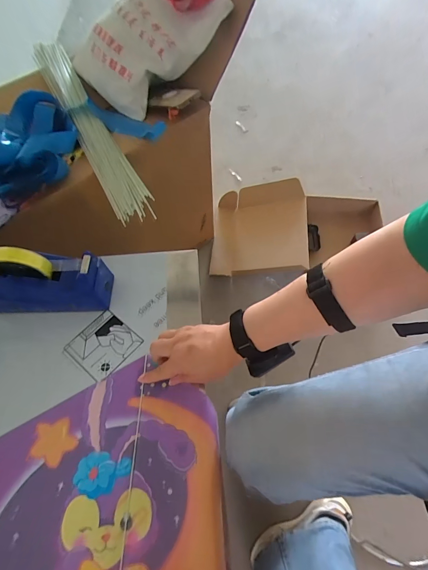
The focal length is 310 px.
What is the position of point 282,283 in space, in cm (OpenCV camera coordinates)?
(23.4, -0.4, 106.7)

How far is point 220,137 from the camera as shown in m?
1.266

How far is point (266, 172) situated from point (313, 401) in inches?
40.52

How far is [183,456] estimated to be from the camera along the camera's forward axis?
425 millimetres

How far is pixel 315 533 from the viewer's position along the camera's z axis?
0.614 meters

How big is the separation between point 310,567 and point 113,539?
369 millimetres

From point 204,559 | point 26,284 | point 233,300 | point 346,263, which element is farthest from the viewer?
point 233,300

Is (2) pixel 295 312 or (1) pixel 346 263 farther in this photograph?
(2) pixel 295 312

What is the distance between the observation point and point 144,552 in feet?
1.229

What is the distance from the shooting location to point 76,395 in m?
0.461

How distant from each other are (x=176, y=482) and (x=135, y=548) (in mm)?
82

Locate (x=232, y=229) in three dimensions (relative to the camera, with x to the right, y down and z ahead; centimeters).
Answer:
(7.3, -21.8, 121.2)

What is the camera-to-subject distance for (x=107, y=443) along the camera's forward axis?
433mm

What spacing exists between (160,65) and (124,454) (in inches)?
28.95

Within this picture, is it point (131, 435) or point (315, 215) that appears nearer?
point (131, 435)

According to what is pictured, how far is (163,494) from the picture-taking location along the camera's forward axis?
40.5cm

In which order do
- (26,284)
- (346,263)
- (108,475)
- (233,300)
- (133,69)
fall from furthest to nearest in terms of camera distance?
(233,300) → (133,69) → (26,284) → (108,475) → (346,263)

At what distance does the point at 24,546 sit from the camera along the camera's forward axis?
38.1 cm

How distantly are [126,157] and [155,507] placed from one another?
587mm

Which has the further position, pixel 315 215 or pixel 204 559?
pixel 315 215

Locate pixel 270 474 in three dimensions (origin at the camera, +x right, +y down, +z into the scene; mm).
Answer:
(68, 225, 369)

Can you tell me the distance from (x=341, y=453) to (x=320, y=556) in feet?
1.152

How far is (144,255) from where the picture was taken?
0.581 meters
